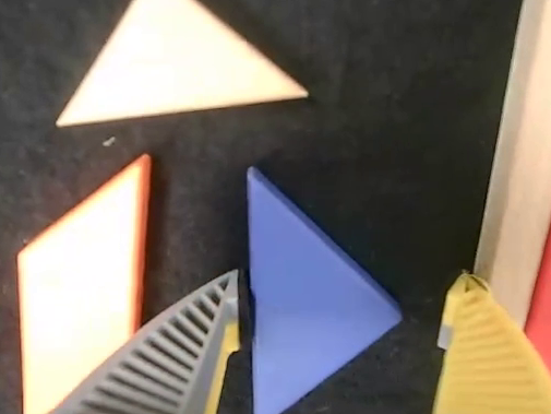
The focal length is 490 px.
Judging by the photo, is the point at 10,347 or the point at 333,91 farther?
the point at 10,347

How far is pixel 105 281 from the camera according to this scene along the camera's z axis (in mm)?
104

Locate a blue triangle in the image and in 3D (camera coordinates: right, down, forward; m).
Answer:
[303, 298], at (0.006, 0.021, 0.113)

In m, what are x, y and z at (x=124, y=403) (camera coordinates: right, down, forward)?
(-0.025, 0.033, 0.083)

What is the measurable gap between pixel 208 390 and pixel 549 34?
89 mm

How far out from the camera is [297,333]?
0.116 metres

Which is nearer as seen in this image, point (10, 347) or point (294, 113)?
point (294, 113)

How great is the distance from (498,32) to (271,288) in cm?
6.9

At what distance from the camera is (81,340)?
11.0cm

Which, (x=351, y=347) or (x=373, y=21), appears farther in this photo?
(x=351, y=347)

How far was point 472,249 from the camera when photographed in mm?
112

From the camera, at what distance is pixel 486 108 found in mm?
101

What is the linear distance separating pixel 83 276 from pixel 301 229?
1.86 inches

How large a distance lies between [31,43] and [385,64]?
69mm

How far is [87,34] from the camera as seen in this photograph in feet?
0.314

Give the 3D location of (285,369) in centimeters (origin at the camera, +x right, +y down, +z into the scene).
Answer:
(0.2, 3.9, 11.9)

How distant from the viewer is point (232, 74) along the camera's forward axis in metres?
0.091

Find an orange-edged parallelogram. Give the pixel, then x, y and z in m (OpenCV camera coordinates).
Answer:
(80, 282), at (-0.041, 0.016, 0.104)

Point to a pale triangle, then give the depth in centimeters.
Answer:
(172, 58), 9.0 centimeters

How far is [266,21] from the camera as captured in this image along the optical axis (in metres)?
0.095
